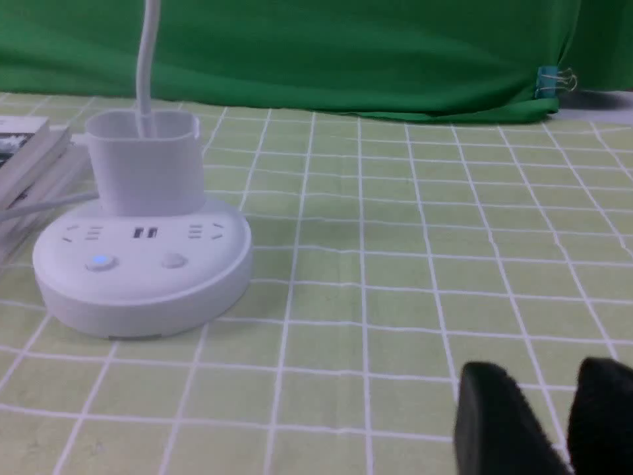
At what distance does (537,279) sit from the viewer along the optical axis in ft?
1.361

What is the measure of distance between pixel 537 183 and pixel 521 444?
482mm

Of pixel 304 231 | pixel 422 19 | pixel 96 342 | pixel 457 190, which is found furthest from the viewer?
pixel 422 19

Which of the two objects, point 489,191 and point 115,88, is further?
point 115,88

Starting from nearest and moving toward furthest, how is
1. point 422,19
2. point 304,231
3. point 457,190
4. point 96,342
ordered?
point 96,342, point 304,231, point 457,190, point 422,19

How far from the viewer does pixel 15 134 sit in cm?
46.9

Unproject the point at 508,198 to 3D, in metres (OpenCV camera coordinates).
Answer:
(0.162, -0.033, 0.508)

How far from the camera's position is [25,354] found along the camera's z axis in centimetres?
33.2

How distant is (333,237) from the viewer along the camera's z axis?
446 mm

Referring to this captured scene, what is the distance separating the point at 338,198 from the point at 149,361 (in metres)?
0.219

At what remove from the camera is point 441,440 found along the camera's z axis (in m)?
0.299

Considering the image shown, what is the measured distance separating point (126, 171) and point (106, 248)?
5.1cm

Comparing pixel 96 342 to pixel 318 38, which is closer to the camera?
pixel 96 342

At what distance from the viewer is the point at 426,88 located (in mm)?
638

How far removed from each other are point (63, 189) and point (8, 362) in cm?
18.8

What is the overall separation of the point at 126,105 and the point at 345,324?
39.9 centimetres

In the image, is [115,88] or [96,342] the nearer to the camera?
[96,342]

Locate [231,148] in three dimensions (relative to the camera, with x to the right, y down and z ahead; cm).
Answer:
(-8.0, -8.4, 56.2)

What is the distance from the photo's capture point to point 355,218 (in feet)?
1.537

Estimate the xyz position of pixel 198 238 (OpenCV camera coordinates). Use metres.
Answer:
(-0.076, 0.001, 0.383)

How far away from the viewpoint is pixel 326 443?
29.4 centimetres

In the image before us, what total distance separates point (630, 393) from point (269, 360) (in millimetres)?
251

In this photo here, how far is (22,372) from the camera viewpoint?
1.052 feet
